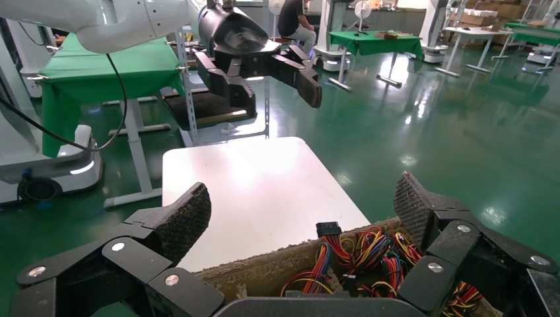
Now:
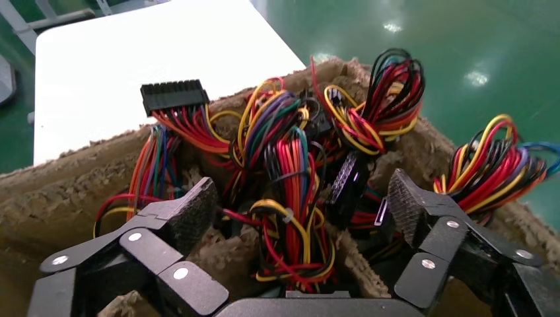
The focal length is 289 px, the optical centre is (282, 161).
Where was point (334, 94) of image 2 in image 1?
[400, 237]
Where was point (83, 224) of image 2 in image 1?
[270, 286]
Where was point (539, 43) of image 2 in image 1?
[539, 199]
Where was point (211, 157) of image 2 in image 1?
[339, 260]
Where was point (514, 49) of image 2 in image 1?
[517, 201]
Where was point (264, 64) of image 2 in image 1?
[324, 197]
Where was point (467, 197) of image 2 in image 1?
[466, 293]
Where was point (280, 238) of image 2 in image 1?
hidden
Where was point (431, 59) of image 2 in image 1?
hidden
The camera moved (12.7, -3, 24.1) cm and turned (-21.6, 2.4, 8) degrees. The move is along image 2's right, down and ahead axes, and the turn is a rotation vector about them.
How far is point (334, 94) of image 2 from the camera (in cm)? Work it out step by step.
In image 1: (400, 237)
Lens distortion: small
Corrected for the turn = (400, 237) rotated by (21.6, -2.4, -8) degrees = (386, 110)
Shift in x = 386 − 334 = 52 px
Pixels from centre = 386 − 282 = 104 px
Depth = (focal length × move right − pixels from centre × move ahead) ÷ shift = (289 × 12.7 − 104 × 24.1) ÷ 52 = (3670.3 − 2506.4) ÷ 52 = 1163.9 ÷ 52 = 22.4 cm
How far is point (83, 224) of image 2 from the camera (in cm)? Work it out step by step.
In image 1: (270, 286)
Lens distortion: small
Corrected for the turn = (270, 286) rotated by (21.6, -2.4, -8) degrees = (268, 172)
Shift in x = 268 − 83 = 185 px
Pixels from centre = 268 − 282 = -14 px
Depth = (focal length × move right − pixels from centre × move ahead) ÷ shift = (289 × 12.7 − (-14) × 24.1) ÷ 185 = (3670.3 − (-337.4)) ÷ 185 = 4007.7 ÷ 185 = 21.7 cm
